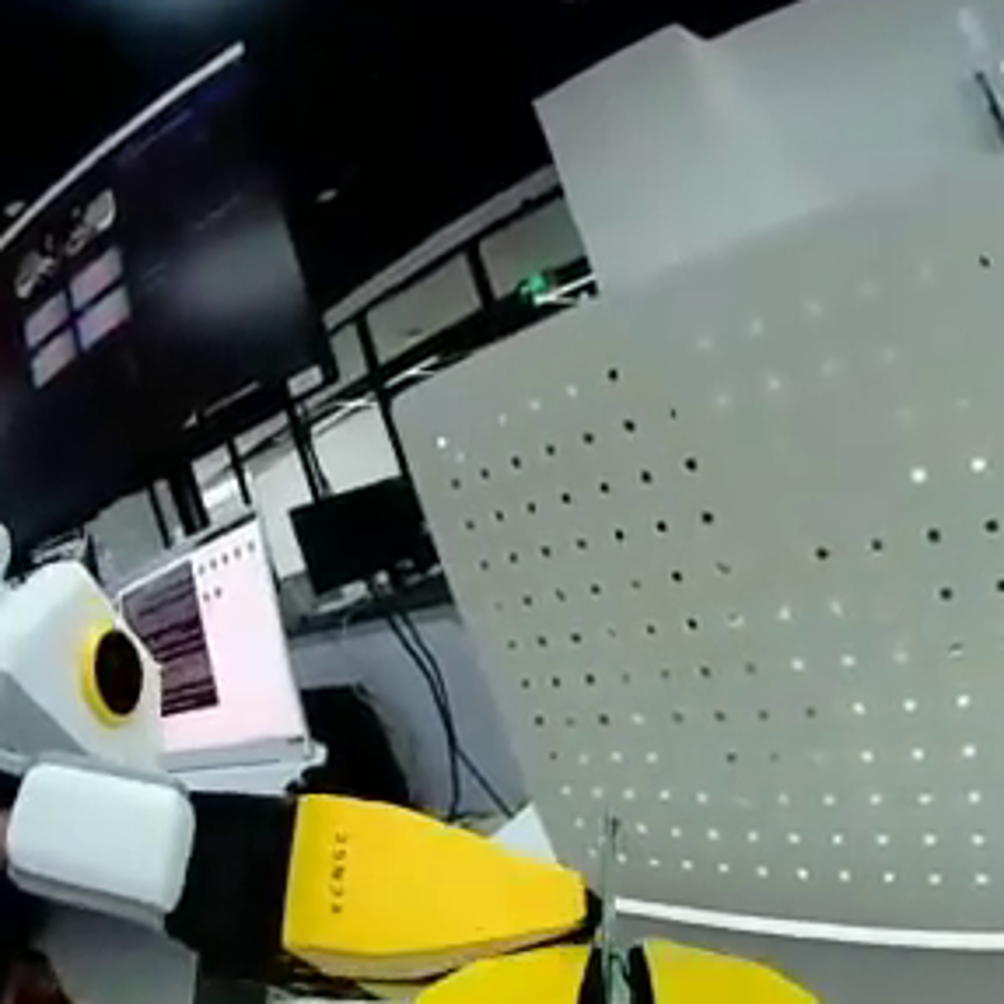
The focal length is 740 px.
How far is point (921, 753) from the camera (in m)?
0.321
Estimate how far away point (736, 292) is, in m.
0.294
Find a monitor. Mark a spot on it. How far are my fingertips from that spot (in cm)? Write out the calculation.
Where the fingertips would meet: at (665, 898), depth ≈ 12.8 cm
Monitor: at (362, 533), depth ≈ 281.7 cm
Forward = object depth − fingertip depth = 281.7 − 12.8 = 268.9 cm
Right of the fingertips ≈ -96.8 cm
Down from the fingertips ≈ -30.8 cm
Total distance = √(forward² + right² + down²) = √(268.9² + (-96.8)² + (-30.8)²) = 287.4 cm
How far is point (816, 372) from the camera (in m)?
0.289
